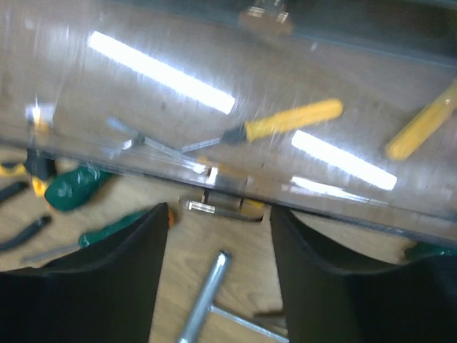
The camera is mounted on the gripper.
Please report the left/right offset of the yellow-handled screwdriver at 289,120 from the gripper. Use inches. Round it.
right by 2 inches
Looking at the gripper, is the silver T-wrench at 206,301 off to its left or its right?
left
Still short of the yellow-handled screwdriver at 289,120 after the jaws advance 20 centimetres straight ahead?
no
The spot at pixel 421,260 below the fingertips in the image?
yes
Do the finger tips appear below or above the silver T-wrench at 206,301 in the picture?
above
